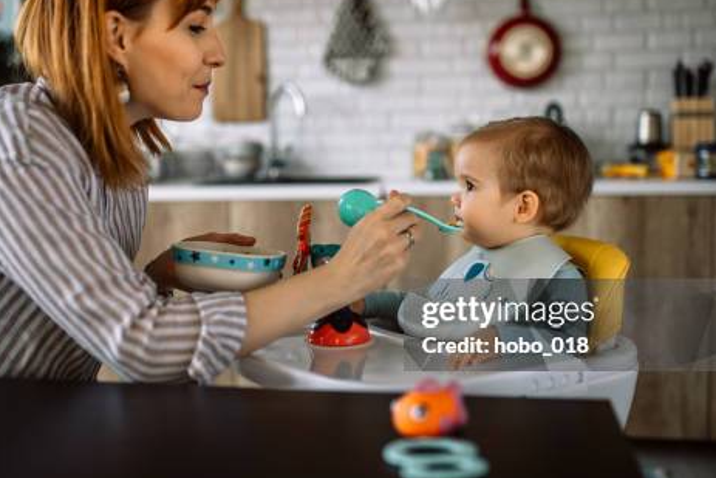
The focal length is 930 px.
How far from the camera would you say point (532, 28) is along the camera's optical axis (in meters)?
4.26

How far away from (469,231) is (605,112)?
8.00 ft

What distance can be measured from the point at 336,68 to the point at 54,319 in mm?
3305

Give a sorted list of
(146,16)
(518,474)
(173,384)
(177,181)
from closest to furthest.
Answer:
(518,474)
(173,384)
(146,16)
(177,181)

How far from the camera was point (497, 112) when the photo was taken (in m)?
4.38

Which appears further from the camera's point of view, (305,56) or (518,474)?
(305,56)

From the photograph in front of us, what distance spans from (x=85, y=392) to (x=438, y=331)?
2.49 feet

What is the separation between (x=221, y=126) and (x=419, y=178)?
1.11 m

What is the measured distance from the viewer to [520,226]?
6.70 feet

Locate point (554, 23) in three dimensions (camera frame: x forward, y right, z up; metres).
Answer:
(4.30, 0.90, 0.99)

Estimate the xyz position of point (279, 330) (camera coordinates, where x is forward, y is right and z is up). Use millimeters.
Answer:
(1347, -115, -132)

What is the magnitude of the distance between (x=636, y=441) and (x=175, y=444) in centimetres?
308

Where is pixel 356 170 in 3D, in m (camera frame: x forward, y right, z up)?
(4.51, -0.01, 0.33)

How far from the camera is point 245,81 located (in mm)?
4520

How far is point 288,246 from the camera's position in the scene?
384cm

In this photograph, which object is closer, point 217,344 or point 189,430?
point 189,430

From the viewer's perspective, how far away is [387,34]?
4428 mm

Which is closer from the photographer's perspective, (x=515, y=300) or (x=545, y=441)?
(x=545, y=441)

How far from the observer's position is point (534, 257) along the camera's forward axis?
1.93 m

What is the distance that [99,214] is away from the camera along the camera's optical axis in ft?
5.01

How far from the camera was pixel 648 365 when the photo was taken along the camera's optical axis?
384 cm

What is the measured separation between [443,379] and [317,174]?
328 cm

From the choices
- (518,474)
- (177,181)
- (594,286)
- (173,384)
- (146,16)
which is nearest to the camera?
(518,474)
